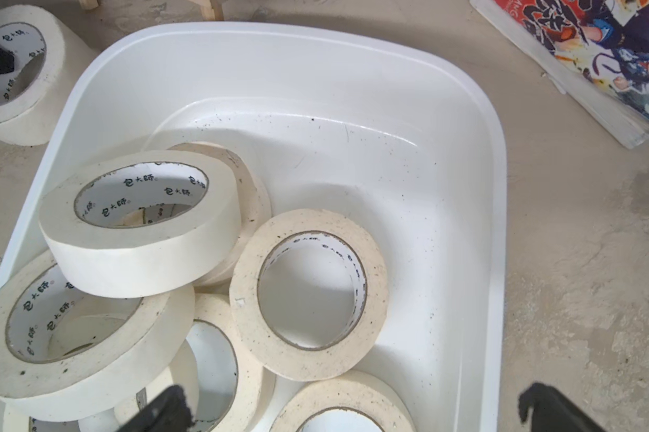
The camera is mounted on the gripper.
Question: Should a stitched panorama frame go on the left or right edge to reveal more space on the side of the gripper opposite the topmost roll at (9, 105)?
Answer: right

Question: Between the topmost roll at (9, 105) and the image centre, which has the larger pixel x-coordinate, the object or the centre?
Answer: the centre

